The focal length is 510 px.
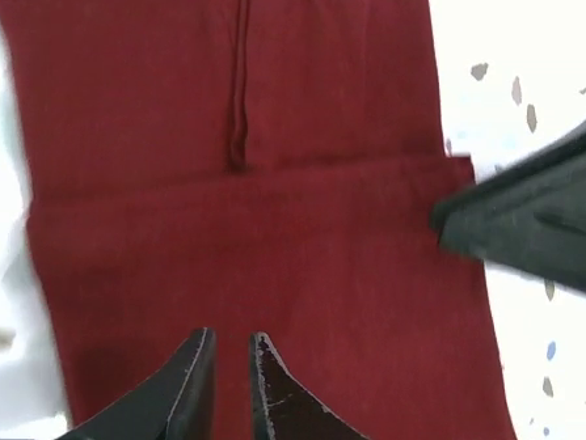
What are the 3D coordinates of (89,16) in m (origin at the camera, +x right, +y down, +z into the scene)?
(-0.077, -0.077, 0.194)

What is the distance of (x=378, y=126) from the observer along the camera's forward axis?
0.275 metres

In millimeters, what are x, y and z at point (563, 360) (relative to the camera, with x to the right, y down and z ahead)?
(196, 103, 376)

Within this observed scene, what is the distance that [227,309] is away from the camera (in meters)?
0.216

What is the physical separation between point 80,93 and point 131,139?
25 millimetres

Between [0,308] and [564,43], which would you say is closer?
[0,308]

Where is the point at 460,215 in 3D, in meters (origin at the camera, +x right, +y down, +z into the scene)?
(0.065, -0.001, 0.203)

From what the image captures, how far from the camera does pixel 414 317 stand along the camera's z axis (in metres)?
0.277

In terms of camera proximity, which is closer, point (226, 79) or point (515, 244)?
point (515, 244)

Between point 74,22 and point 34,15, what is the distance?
1.4 centimetres

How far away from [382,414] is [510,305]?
0.443 ft

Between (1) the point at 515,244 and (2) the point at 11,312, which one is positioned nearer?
(2) the point at 11,312

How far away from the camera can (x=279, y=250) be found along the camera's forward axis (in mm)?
232

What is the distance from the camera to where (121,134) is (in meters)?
0.197

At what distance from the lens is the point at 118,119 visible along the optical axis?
0.197m

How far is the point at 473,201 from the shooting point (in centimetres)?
21.8

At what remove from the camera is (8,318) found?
6.81 inches

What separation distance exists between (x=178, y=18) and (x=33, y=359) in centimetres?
14.6

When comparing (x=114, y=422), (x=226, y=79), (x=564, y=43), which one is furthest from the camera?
(x=564, y=43)

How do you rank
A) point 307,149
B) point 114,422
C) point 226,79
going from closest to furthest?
point 114,422
point 226,79
point 307,149

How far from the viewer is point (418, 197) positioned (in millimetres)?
283

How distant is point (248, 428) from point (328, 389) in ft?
0.144

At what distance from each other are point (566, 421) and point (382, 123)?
27.1cm
